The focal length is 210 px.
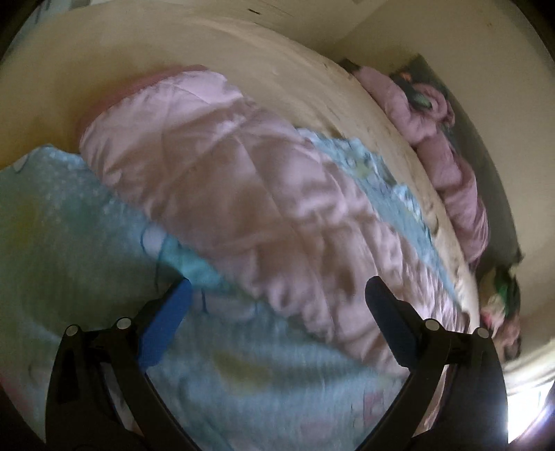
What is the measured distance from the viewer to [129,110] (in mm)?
90

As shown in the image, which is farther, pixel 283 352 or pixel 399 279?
pixel 399 279

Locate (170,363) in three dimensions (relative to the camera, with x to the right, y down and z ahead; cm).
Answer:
(-4.9, 6.6, 7.4)

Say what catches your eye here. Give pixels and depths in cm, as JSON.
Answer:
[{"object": "blanket", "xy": [104, 243], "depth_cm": 8.4}]

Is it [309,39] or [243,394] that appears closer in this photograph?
[243,394]

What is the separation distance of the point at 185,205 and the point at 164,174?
0.020m

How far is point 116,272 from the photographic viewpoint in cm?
8.3

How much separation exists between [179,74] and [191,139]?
0.070 m

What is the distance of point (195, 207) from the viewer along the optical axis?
9.4 centimetres

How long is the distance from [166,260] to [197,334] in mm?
42

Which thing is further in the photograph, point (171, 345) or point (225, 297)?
point (225, 297)

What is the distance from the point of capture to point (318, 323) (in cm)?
11.0

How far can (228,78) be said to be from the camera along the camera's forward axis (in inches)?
8.56

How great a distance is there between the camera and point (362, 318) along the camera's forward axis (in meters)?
0.118

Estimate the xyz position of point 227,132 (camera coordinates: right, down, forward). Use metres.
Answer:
(-0.031, -0.057, 0.125)

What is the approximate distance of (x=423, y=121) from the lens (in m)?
0.920

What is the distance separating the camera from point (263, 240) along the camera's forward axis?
0.102 m

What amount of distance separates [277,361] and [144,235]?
104mm
